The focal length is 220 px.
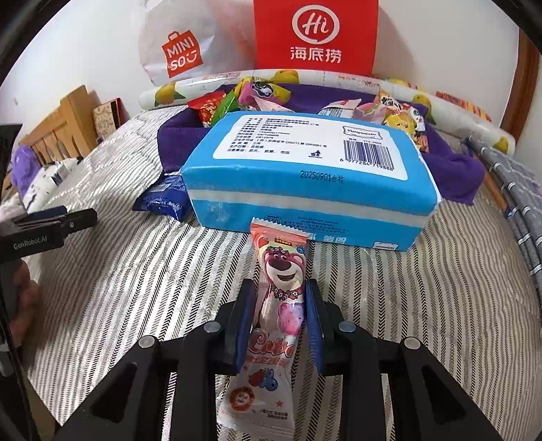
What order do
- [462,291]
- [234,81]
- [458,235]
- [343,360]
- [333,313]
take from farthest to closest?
[234,81] > [458,235] > [462,291] > [333,313] > [343,360]

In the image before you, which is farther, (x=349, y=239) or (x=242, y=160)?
(x=349, y=239)

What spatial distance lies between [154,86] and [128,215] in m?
0.395

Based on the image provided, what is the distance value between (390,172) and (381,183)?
1.2cm

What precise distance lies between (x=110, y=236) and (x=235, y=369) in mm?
168

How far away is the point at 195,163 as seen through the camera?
0.399 feet

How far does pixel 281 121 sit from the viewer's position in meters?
0.145

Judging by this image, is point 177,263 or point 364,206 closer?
point 364,206

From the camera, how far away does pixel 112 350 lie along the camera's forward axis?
9.5 centimetres

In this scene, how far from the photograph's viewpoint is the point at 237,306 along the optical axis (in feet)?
0.294

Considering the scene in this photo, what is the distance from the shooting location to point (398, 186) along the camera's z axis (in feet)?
0.331

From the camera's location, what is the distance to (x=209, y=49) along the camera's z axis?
31.3 centimetres

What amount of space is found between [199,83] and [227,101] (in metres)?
0.225

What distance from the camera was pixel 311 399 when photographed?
0.267ft

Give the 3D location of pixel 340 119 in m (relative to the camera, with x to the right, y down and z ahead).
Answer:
(0.053, -0.079, 0.150)

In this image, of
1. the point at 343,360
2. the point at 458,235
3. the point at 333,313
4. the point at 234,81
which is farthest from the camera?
the point at 234,81

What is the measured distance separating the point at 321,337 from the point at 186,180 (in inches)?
4.41

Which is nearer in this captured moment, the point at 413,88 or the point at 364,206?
the point at 364,206

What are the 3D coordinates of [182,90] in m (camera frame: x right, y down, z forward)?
(-0.177, -0.260, 0.350)

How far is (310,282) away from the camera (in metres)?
0.109

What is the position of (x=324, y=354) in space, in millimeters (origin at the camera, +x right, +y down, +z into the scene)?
(18, 46, 64)

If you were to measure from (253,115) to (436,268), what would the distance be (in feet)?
0.604

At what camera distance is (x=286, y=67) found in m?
0.347
